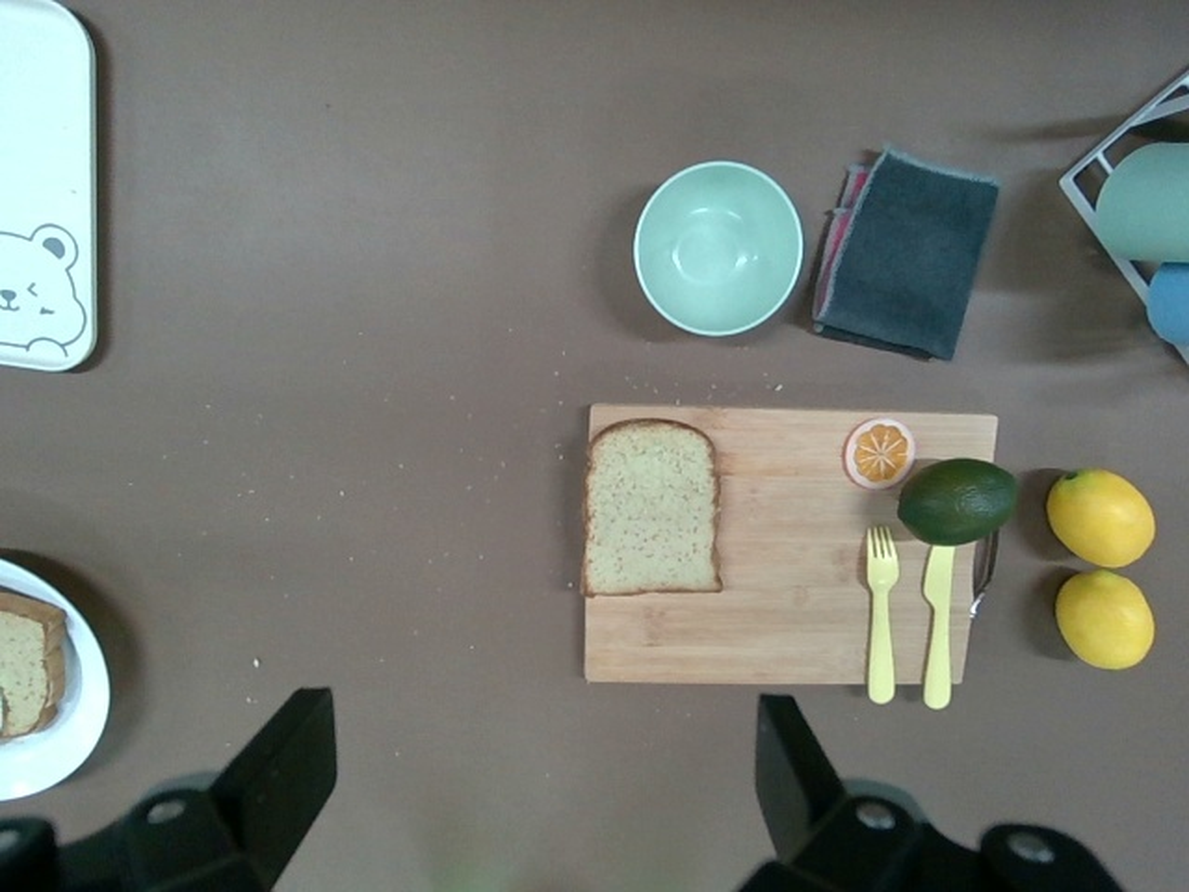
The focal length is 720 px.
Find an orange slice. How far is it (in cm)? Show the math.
Pixel: (881, 446)
Opposite edges: (844, 453), (914, 453)
Span in the image = 914 - 844 = 70 px
True span ≈ 5.7 cm
Distance from the camera = focal length · true span / span in the image = 720 · 5.7 / 70 = 58.6 cm
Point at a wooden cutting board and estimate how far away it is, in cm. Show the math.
Pixel: (786, 621)
Opposite edges: (787, 682), (793, 410)
Span in the image = √((793 - 787)² + (682 - 410)²) = 272 px
True span ≈ 23.4 cm
Distance from the camera = focal length · true span / span in the image = 720 · 23.4 / 272 = 61.9 cm
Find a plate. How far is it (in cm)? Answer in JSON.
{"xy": [39, 760], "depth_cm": 60.8}
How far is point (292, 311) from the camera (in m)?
0.563
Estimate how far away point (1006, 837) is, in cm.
9.8
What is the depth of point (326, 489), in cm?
59.2
